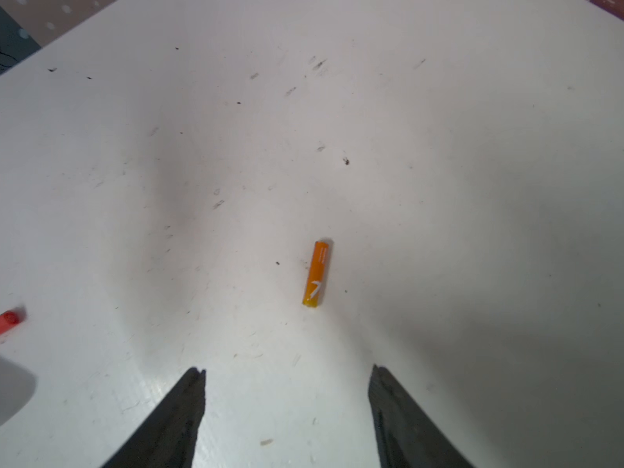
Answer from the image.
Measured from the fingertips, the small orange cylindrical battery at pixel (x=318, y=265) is 9.7 cm away.
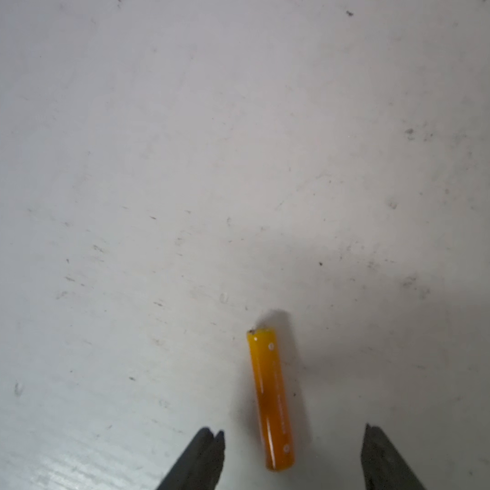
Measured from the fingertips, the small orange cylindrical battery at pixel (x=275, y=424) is 1.0 cm away.
